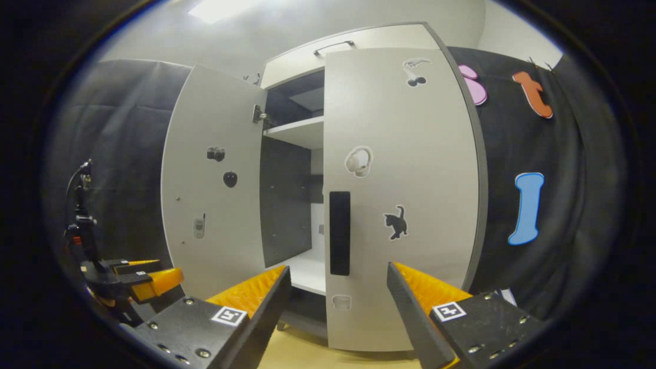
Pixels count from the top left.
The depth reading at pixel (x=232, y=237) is 41.3 centimeters.
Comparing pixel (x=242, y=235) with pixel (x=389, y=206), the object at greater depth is pixel (x=242, y=235).
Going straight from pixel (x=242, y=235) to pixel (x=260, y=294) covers 39.9 centimeters.
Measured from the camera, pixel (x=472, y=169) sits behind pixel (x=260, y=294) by 12.3 centimeters.
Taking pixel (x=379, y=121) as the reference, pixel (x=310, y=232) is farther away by 47.5 centimeters.
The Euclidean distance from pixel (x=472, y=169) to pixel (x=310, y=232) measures 64.2 centimeters.
